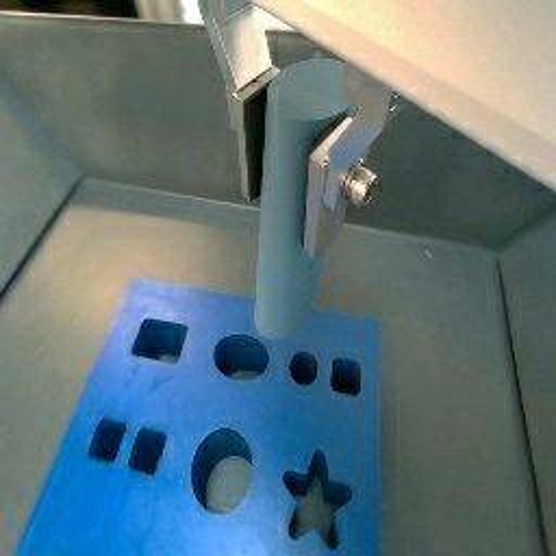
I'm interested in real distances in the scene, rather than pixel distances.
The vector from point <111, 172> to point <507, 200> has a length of 47.6 cm.
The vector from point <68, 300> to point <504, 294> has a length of 46.4 cm.
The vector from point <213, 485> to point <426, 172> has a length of 30.6 cm.
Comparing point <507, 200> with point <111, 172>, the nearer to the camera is point <507, 200>.
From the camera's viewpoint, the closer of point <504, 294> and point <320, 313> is point <320, 313>.
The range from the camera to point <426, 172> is 35.3 cm.
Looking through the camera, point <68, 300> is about 37.0 cm away.
